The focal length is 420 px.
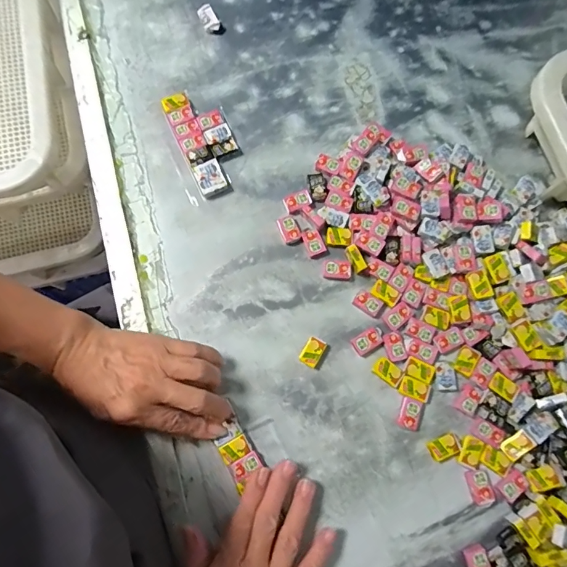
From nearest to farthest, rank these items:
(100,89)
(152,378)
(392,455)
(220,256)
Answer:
(152,378) → (392,455) → (220,256) → (100,89)

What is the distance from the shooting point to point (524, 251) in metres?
0.394

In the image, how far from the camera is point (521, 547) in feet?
1.144

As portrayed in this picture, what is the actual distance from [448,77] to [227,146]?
25.9cm

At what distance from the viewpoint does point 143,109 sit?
17.82 inches

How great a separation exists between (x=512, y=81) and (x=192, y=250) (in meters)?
0.401

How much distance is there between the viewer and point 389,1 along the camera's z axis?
492 mm

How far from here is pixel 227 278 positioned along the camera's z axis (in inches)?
16.10

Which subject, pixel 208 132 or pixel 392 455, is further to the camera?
pixel 208 132

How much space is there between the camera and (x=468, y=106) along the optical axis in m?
0.462

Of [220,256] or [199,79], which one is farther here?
[199,79]

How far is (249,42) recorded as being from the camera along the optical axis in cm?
47.8

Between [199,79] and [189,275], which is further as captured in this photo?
[199,79]

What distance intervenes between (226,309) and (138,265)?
0.097 m

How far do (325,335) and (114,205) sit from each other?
0.814 ft

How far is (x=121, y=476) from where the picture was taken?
334 millimetres

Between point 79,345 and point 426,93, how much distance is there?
0.431 meters

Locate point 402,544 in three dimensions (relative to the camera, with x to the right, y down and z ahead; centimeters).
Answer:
(10.1, 22.1, 35.8)

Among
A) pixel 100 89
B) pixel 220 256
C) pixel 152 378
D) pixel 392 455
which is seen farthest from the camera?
pixel 100 89

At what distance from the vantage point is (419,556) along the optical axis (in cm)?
35.6

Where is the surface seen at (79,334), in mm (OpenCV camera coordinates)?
(-164, 41, 340)

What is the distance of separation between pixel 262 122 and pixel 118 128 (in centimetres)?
15.3

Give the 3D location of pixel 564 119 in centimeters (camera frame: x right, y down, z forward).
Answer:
(25.3, -14.7, 38.0)
